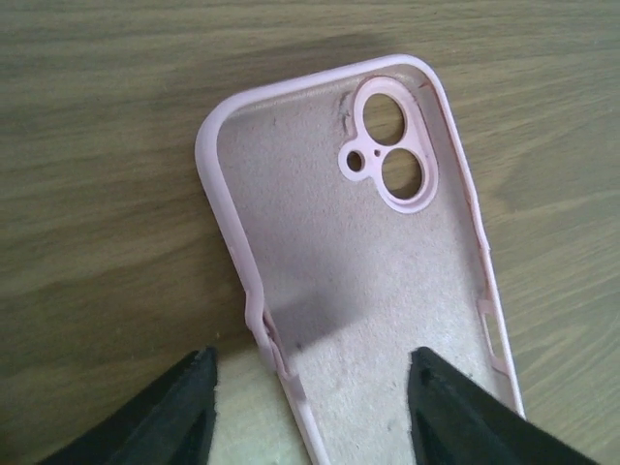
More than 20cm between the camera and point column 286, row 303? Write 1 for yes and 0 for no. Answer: 0
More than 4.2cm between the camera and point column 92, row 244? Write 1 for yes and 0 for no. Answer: 1
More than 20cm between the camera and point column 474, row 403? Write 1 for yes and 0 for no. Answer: 0
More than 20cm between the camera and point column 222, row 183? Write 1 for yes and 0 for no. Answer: 0
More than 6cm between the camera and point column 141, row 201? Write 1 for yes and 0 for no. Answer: 1
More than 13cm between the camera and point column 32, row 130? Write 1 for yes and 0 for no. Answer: 0
